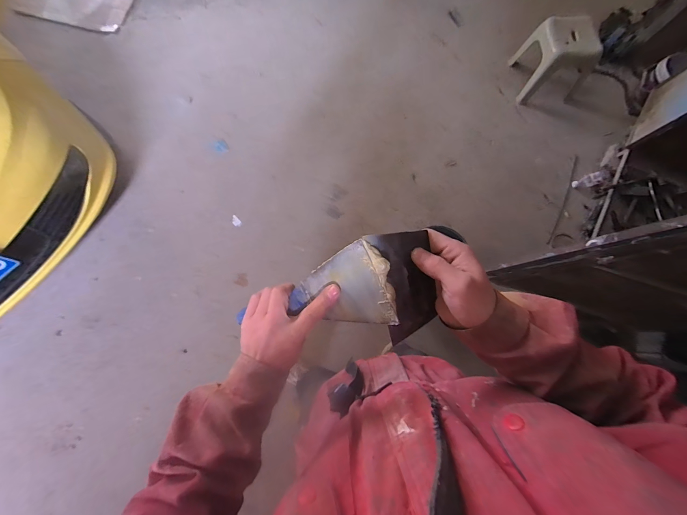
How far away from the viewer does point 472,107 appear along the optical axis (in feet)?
5.780

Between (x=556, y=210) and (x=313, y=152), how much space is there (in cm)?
142.7

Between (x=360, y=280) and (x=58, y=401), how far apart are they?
1.879 metres

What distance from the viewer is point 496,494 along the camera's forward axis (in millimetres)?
223

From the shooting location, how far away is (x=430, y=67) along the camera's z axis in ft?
5.642

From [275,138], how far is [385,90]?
2.318ft

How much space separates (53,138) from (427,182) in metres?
1.681

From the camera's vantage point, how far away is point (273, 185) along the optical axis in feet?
5.337

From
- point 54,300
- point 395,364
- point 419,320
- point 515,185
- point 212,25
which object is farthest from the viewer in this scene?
point 212,25

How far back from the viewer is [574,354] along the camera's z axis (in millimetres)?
288

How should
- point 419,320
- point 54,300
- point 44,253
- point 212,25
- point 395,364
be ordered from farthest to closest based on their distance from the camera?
point 212,25 → point 54,300 → point 44,253 → point 395,364 → point 419,320

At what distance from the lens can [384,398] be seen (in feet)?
1.359

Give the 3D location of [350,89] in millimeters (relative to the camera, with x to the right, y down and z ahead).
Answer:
(41, -1002, 1754)

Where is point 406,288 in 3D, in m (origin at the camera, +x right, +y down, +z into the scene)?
(0.069, 0.034, 0.319)

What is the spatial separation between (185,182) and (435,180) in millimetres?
1398

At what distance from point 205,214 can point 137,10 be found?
1599 millimetres

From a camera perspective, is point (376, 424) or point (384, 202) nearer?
point (376, 424)

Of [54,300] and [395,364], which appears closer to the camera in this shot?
[395,364]

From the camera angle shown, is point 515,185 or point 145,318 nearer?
point 145,318

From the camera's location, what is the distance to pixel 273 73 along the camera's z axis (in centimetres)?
175.9

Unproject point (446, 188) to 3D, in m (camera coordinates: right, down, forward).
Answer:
(0.605, -0.405, 1.729)

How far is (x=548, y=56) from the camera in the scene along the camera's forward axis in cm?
157.2

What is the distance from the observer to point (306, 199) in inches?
63.39
